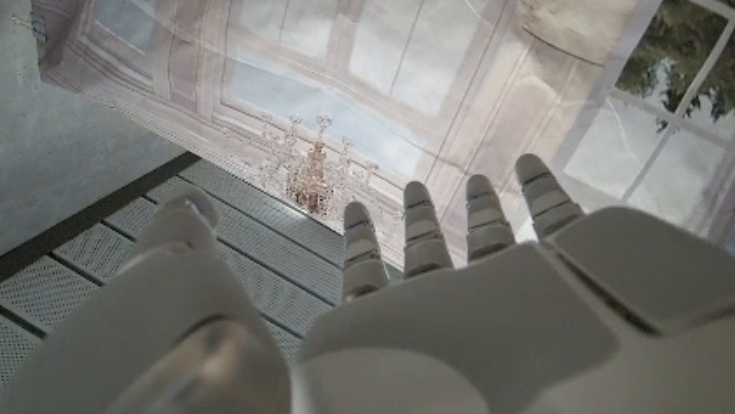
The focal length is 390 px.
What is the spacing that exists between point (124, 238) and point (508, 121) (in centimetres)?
142.7

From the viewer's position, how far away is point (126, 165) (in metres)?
1.551

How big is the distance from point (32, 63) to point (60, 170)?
360 millimetres

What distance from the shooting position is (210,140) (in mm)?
756

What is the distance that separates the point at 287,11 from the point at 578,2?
40.2 cm

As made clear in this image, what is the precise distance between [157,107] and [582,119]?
29.09 inches

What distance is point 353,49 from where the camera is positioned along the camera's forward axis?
0.562 metres

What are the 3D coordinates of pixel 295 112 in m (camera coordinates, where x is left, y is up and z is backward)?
(0.123, 0.151, -0.664)

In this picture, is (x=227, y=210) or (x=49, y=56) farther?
(x=227, y=210)

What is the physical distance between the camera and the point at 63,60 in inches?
32.42

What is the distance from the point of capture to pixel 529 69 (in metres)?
0.499

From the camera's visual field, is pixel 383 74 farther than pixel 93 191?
No

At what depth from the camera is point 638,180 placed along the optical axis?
51.6cm

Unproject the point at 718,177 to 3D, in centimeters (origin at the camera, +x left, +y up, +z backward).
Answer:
(-46.5, 3.7, -50.8)

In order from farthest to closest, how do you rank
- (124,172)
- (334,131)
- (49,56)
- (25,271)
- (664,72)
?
(124,172), (25,271), (49,56), (334,131), (664,72)

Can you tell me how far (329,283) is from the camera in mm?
1636

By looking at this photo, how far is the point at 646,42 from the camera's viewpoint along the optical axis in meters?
0.464

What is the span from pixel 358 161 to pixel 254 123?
0.204m

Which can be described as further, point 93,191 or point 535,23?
point 93,191

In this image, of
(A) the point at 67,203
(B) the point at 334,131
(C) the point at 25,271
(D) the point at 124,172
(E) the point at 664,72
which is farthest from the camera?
(D) the point at 124,172

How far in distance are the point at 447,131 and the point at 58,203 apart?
1.385 metres

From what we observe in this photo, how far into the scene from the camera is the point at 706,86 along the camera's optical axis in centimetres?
46.9

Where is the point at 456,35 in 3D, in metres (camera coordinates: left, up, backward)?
(-0.120, 0.213, -0.508)
